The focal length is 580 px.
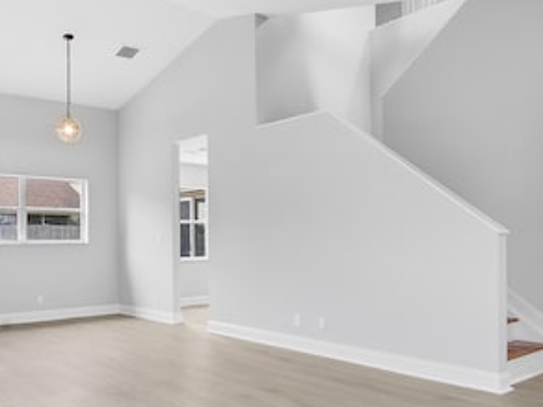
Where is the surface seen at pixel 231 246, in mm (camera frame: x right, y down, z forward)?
(-484, 500, 6615)

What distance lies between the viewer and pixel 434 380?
474 centimetres

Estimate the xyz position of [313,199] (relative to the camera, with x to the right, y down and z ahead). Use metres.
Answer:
(0.39, -0.03, 5.77)

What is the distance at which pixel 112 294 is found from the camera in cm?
832

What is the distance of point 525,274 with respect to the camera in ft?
18.1

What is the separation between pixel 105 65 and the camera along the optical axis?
7.18m

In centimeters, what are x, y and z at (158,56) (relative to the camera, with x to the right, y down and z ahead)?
(-145, -185, 730)

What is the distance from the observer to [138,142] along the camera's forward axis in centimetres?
806

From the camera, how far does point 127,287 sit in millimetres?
8212

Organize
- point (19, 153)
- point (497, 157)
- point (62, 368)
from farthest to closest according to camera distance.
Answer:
point (19, 153) > point (497, 157) > point (62, 368)

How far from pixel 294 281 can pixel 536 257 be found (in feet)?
7.24

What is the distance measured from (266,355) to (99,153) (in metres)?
4.29

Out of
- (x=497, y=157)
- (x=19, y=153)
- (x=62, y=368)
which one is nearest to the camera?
(x=62, y=368)

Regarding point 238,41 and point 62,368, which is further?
point 238,41

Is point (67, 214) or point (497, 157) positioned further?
point (67, 214)

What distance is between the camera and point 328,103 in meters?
7.10

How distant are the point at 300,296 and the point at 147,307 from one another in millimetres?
2843

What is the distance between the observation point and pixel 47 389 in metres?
4.18

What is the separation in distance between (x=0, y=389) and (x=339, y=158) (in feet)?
11.6

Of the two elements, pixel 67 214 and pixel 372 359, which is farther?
pixel 67 214

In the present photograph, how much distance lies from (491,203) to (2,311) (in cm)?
597

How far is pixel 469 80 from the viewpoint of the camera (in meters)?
6.09

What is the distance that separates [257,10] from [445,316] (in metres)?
3.51
